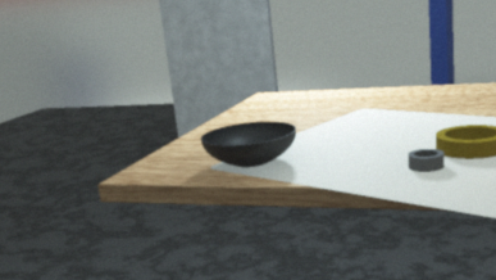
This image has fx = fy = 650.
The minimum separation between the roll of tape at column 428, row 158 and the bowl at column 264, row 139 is 6.7 inches.
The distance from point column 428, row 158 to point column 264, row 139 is 11.4 inches.
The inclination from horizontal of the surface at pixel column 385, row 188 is 0°.
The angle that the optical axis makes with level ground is 14°.
